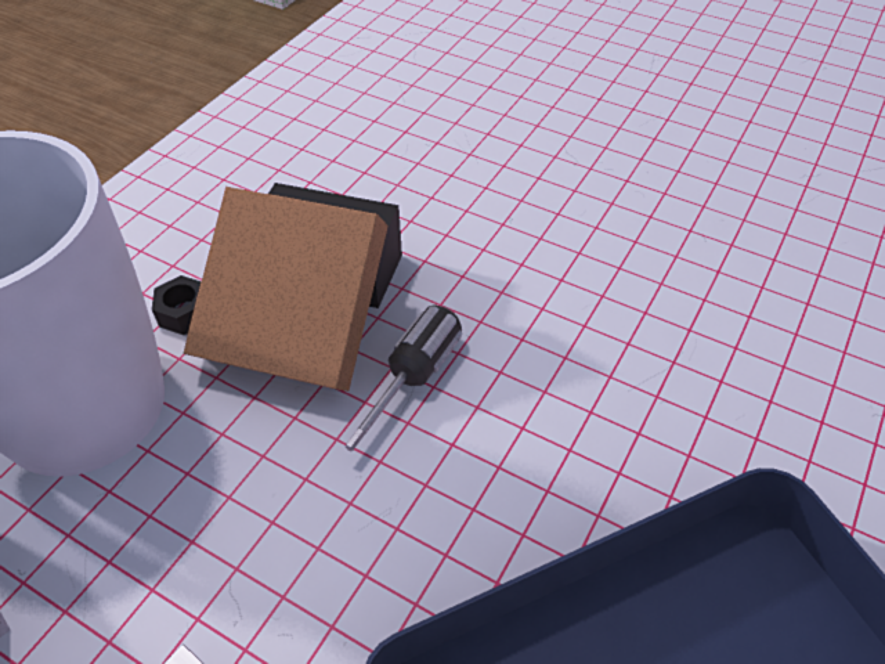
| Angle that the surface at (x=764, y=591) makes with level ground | 0° |
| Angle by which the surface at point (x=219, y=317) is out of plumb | 56° |
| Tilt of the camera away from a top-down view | 40° |
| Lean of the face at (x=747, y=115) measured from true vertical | 90° |
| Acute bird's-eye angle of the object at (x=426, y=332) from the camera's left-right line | 60° |
